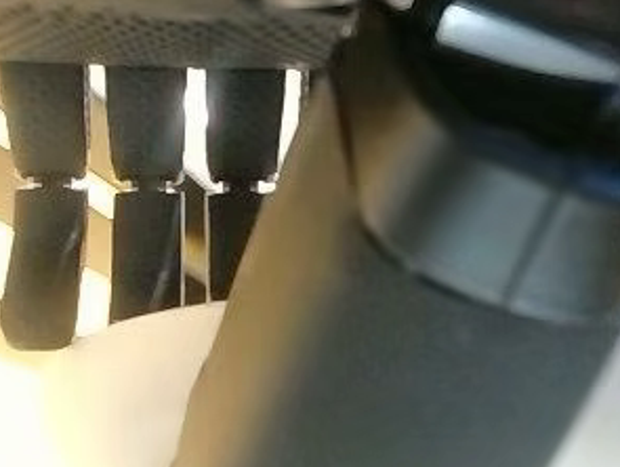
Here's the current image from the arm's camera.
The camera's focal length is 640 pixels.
**Question:** Give me the depth of point <87, 398>. I need it in meters. Format: JSON
**Answer:** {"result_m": 0.120}

**Question:** What's nearer the camera in this picture, point <97, 453> or point <259, 390>? Format: JSON
**Answer:** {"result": "point <259, 390>"}

**Question:** I need to know which of point <345, 173> and point <215, 259> is farther from the camera. Format: JSON
**Answer:** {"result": "point <215, 259>"}

**Question:** Let me know the depth of point <375, 455>. I need it in meters. Format: JSON
**Answer:** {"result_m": 0.069}

**Question:** How far apart are point <87, 398> and point <215, 259> in real space, point to point (meters)? Format: JSON
**Answer:** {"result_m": 0.039}

